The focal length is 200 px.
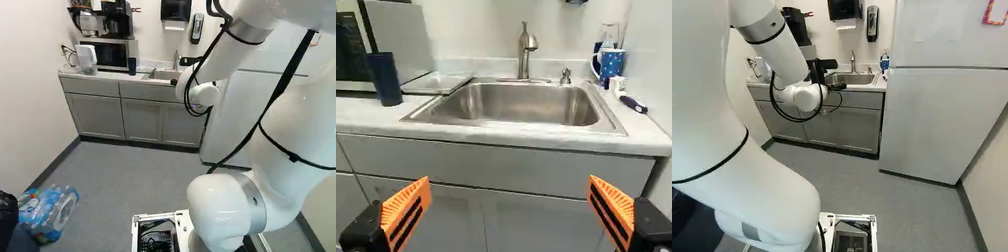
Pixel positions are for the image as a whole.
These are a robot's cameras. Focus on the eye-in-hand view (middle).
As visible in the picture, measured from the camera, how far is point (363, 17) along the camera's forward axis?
642 millimetres

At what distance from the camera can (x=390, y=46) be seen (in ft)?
2.497

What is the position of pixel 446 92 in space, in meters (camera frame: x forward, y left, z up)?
(0.789, 0.224, 0.127)

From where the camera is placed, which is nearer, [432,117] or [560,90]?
[432,117]

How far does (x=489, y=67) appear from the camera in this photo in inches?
40.89

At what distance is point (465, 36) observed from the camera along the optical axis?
3.354ft

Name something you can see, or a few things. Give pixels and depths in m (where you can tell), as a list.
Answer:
- tray (434, 84)
- dark blue cup (387, 79): 0.656 m

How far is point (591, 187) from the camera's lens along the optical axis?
6.58 inches

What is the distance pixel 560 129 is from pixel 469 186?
1.082 ft

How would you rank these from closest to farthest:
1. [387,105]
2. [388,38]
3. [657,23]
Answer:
[657,23]
[387,105]
[388,38]

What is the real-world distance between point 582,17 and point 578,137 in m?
0.668

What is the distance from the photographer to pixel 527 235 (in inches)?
26.50

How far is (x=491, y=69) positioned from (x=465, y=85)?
0.191m

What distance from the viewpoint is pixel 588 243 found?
2.074ft

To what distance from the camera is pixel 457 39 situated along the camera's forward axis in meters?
1.034

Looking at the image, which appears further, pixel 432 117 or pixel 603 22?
pixel 603 22

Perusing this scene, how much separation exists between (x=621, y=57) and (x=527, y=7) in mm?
463

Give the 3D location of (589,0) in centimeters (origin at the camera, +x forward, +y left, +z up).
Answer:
(85.3, -35.9, 52.7)
